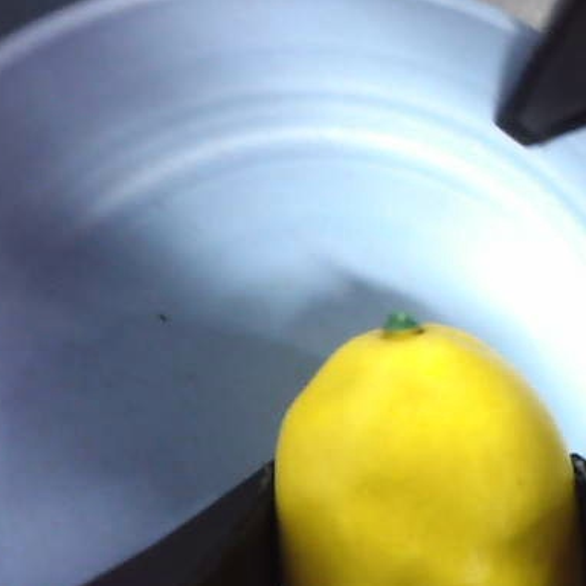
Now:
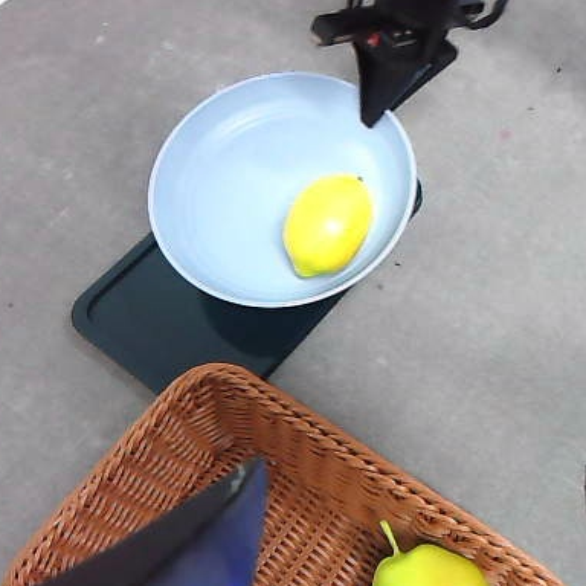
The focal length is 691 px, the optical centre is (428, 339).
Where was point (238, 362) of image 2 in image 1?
out of view
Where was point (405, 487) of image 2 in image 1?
out of view
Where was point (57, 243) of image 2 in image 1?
out of view
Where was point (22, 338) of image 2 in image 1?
out of view
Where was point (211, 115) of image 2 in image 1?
out of view
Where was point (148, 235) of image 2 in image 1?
out of view
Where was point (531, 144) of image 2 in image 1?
out of view
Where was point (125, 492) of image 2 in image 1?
out of view
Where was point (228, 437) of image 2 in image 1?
out of view
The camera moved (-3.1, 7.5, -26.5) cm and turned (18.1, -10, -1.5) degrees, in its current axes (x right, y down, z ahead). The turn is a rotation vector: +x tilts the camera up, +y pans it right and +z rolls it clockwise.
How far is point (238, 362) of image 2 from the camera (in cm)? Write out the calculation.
Match in image 1: out of view, so can't triangulate
Depth ≈ 52.6 cm
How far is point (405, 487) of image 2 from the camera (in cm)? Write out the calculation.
Match in image 1: out of view, so can't triangulate
Depth ≈ 41.8 cm
